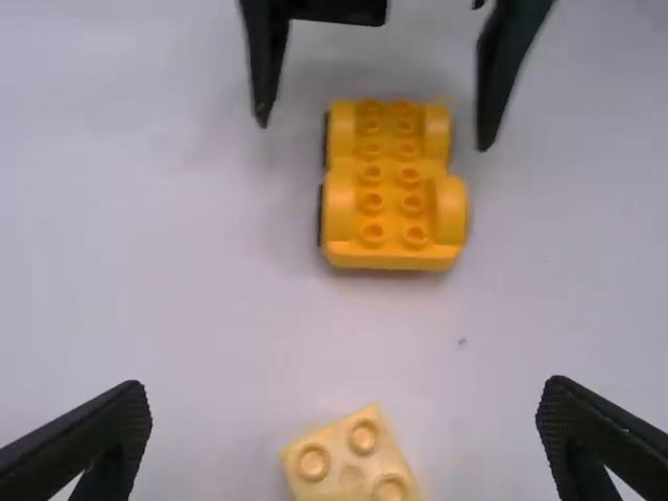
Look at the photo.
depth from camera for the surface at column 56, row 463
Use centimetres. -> 6.6 centimetres
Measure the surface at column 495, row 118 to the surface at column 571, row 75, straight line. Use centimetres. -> 14.4 centimetres
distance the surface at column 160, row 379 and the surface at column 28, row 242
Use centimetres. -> 9.2 centimetres
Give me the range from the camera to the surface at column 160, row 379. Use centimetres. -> 14.5 centimetres
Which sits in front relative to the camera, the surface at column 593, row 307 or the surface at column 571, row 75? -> the surface at column 593, row 307
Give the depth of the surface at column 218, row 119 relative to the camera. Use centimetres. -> 22.5 centimetres
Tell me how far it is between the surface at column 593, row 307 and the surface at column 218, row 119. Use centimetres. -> 20.7 centimetres
